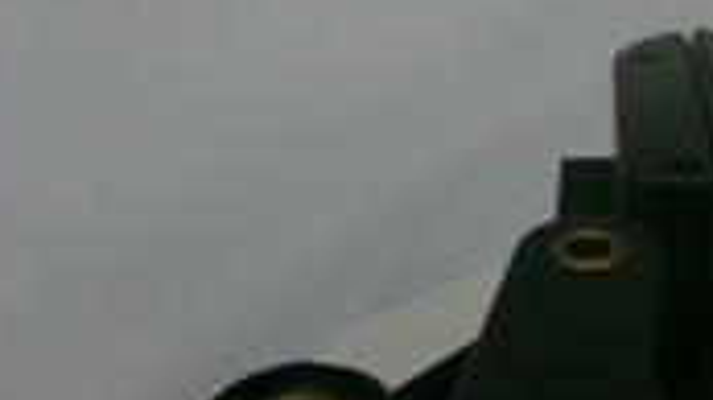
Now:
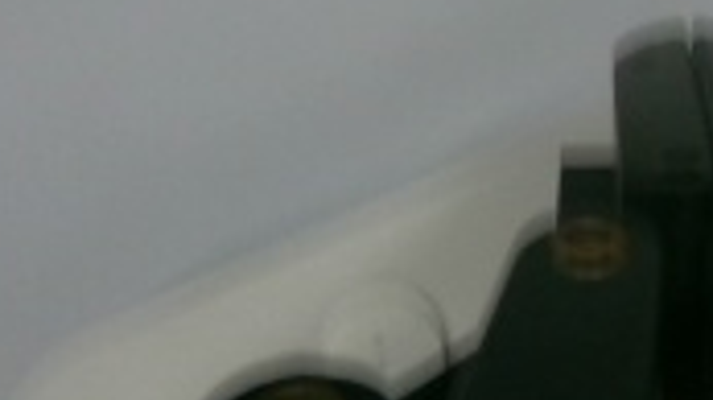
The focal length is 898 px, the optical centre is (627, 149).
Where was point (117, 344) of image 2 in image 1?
[375, 334]
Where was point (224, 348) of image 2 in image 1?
[454, 339]
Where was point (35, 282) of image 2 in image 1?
[254, 297]
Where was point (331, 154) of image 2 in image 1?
[486, 205]
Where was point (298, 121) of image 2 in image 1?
[459, 179]
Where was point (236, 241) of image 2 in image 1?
[414, 270]
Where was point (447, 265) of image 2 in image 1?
hidden
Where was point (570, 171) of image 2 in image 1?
on the gripper
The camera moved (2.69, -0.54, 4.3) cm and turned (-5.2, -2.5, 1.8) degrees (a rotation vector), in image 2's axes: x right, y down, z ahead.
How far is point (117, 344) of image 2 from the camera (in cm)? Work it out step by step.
In image 1: (375, 334)
Lens distortion: small
With the camera's turn undone = (375, 334) rotated by (5.2, 2.5, -1.8) degrees = (425, 256)
Shift in x = 425 - 117 = 308 px
Pixels from centre = 425 - 627 = -202 px
Depth = (focal length × move right - pixels from centre × move ahead) / shift = (898 × 2.69 - (-202) × 4.3) / 308 = (2415.62 - (-868.6)) / 308 = 3284.22 / 308 = 10.7 cm
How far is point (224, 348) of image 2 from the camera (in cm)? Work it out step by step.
In image 1: (454, 339)
Lens distortion: small
With the camera's turn undone = (454, 339) rotated by (5.2, 2.5, -1.8) degrees = (501, 259)
Shift in x = 501 - 224 = 277 px
Pixels from centre = 501 - 627 = -126 px
Depth = (focal length × move right - pixels from centre × move ahead) / shift = (898 × 2.69 - (-126) × 4.3) / 277 = (2415.62 - (-541.8)) / 277 = 2957.42 / 277 = 10.7 cm
